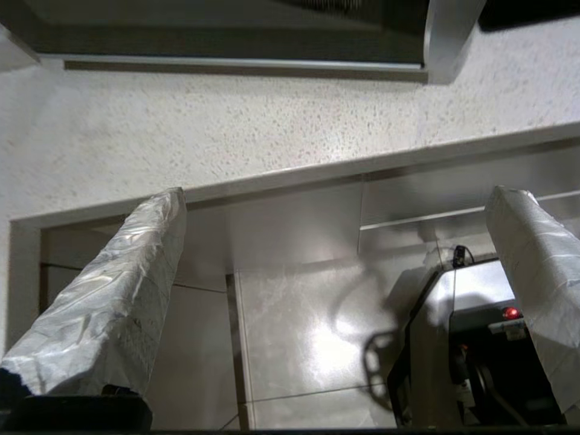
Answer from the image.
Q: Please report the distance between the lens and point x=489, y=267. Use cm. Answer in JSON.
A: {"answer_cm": 84.6}
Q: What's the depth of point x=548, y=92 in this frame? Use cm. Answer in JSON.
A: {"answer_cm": 33.0}
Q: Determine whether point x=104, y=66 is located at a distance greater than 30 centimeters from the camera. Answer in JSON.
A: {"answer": true}
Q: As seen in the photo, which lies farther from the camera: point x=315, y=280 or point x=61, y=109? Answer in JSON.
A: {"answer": "point x=315, y=280"}
